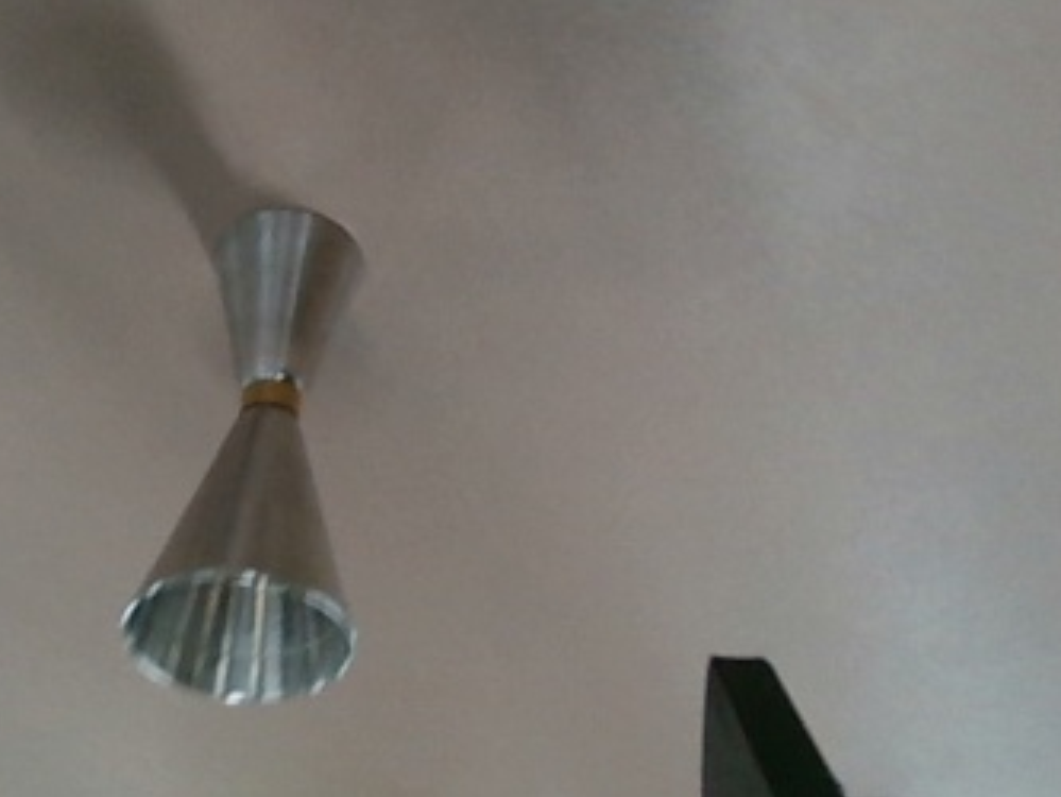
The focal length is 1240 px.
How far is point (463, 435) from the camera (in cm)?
38.3
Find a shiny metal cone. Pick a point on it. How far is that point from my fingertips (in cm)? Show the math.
Where the fingertips would meet: at (340, 729), depth ~ 16.4 cm
Shiny metal cone: at (234, 616), depth ~ 26.3 cm
Ahead = object depth - fingertip depth = 26.3 - 16.4 = 9.9 cm
Right of the fingertips ~ -2.9 cm
Down from the fingertips ~ 1.3 cm
Total distance = sqrt(ahead**2 + right**2 + down**2) = sqrt(9.9**2 + (-2.9)**2 + 1.3**2) = 10.4 cm
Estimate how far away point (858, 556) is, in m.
0.427
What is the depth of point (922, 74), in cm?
29.1
